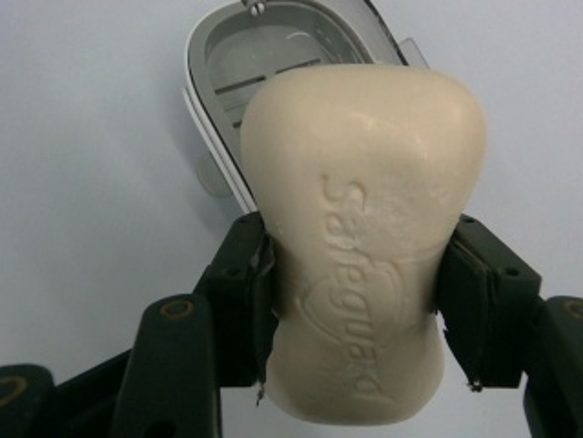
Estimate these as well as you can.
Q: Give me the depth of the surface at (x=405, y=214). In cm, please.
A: 7.6 centimetres
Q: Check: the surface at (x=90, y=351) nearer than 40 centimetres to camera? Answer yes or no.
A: yes
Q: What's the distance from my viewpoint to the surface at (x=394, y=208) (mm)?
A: 76 millimetres
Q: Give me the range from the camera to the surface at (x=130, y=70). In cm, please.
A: 20.9 centimetres
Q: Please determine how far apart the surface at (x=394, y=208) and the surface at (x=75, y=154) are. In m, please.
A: 0.180 metres
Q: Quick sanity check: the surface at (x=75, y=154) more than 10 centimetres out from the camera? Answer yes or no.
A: yes
